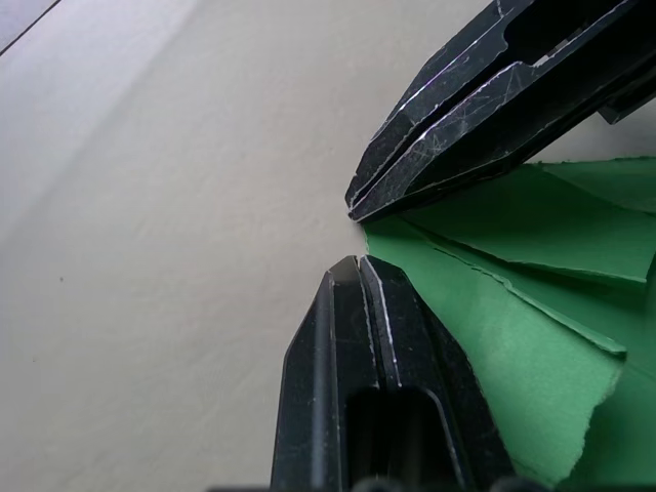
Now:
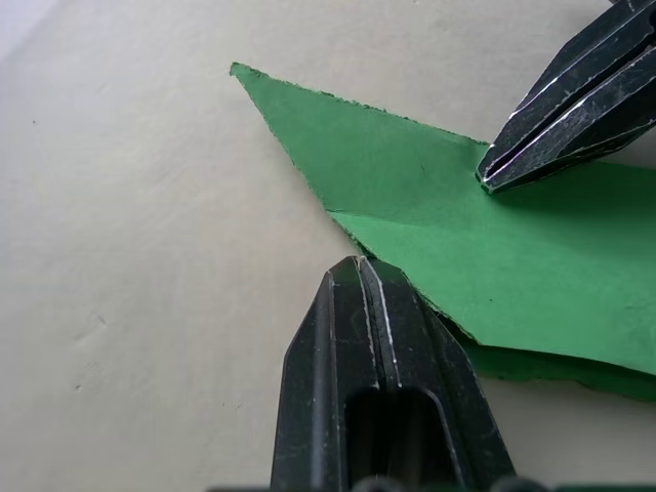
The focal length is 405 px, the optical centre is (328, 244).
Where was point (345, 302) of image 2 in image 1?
on the gripper
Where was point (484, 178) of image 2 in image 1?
moved
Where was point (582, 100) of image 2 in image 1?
moved
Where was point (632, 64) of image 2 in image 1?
moved
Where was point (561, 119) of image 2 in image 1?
moved
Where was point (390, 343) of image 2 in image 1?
on the gripper
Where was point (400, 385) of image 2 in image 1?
on the gripper
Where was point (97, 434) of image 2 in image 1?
out of view
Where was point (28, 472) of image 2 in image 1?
out of view
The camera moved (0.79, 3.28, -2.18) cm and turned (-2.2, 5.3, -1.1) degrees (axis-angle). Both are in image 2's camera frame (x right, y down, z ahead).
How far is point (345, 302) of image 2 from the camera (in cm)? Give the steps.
Same point in image 1: it moves with the camera, so can't triangulate
Depth by eye: about 7.0 cm
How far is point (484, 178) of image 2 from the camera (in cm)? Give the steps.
Same point in image 1: it moved, so can't triangulate
Depth by eye: about 11.5 cm
